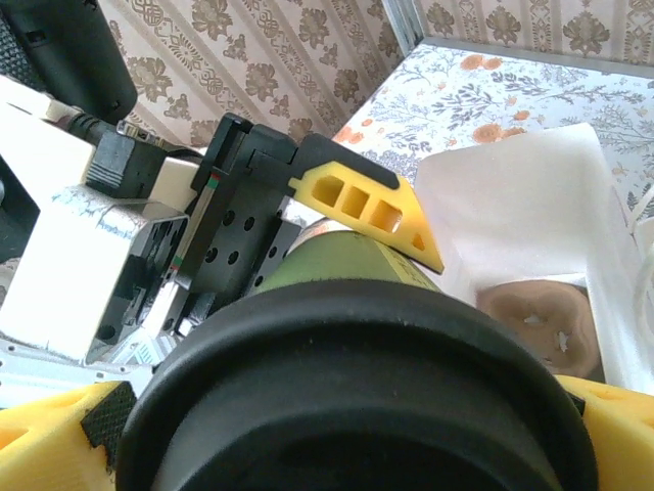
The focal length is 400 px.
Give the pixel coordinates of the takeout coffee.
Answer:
(378, 268)

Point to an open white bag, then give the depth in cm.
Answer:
(511,205), 32.0 cm

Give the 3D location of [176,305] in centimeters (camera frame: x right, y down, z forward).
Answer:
(-6.1, 2.4, 15.8)

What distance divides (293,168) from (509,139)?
18.6 centimetres

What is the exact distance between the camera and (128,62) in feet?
1.927

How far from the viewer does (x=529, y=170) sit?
28.2 cm

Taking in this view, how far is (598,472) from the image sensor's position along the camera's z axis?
0.067 metres

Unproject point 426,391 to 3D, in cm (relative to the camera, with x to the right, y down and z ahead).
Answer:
(1.2, 1.9, 5.1)

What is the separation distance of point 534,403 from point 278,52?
76.6 cm

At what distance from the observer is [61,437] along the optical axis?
6.5cm

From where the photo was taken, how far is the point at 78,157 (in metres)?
0.097

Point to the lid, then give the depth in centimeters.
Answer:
[358, 399], 4.8 centimeters

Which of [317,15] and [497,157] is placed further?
[317,15]

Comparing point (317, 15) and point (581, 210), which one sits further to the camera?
point (317, 15)

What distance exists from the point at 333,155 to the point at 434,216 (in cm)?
20.8

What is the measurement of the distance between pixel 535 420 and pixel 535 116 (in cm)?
63.1

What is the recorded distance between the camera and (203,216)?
14.8 centimetres

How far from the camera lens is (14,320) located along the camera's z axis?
0.095 m

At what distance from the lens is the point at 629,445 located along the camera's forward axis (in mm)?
62
